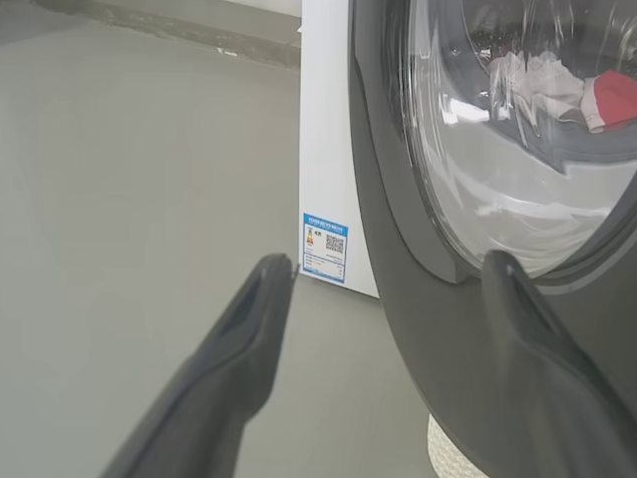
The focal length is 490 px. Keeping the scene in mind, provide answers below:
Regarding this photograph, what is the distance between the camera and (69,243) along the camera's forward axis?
80.4 centimetres

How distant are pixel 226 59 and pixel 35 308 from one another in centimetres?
88.2

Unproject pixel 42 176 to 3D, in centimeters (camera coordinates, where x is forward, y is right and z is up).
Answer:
(91.9, -48.0, 11.1)

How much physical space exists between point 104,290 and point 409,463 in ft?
1.576

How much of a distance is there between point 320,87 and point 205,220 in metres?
0.398

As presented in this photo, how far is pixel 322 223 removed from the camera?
27.55 inches

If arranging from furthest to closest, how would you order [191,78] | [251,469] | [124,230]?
[191,78]
[124,230]
[251,469]

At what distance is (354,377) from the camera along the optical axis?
25.99 inches

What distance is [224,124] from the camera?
111.0 cm

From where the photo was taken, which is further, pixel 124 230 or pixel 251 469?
pixel 124 230

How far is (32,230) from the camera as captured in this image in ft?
2.678

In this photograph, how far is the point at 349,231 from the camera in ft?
2.274

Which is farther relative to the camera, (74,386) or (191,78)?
(191,78)

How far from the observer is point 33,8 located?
4.966 ft

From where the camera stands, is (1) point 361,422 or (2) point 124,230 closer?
(1) point 361,422

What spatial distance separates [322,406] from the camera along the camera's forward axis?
626 millimetres

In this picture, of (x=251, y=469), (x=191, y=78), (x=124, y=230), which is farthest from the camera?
(x=191, y=78)

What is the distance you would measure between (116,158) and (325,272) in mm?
492

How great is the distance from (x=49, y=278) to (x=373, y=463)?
0.520m

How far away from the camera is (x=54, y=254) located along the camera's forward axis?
0.783 m

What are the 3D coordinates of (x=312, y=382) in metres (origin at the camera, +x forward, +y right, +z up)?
(0.652, -0.006, -0.188)

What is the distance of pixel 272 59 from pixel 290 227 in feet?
2.140

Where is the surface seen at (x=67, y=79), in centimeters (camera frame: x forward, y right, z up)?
(120.0, -57.9, 37.2)
